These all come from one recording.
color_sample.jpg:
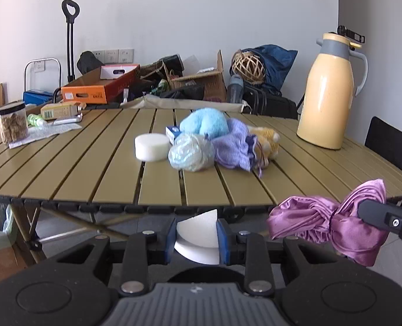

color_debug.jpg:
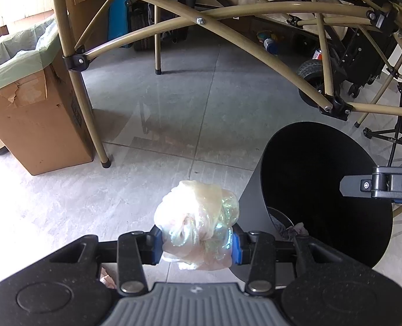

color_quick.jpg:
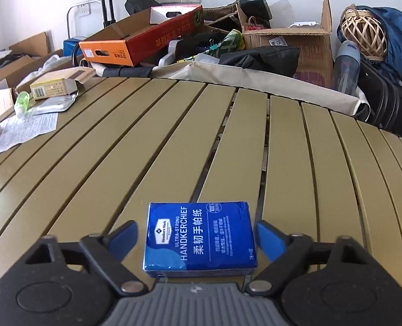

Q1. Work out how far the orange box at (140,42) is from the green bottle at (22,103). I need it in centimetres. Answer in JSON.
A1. {"result_cm": 30.9}

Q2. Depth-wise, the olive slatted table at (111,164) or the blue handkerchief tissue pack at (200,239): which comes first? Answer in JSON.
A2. {"result": "blue handkerchief tissue pack"}

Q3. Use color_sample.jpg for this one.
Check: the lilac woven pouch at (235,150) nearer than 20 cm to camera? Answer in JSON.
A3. {"result": false}

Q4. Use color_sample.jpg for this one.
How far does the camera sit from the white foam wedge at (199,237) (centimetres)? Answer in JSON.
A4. {"result_cm": 12.7}

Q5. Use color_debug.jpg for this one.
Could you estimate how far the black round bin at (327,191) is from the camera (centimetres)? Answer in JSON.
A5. {"result_cm": 35.8}

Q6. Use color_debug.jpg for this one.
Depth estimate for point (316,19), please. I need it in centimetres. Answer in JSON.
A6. {"result_cm": 30.6}

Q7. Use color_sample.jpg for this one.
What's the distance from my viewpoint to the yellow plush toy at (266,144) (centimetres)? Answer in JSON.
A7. {"result_cm": 35.2}

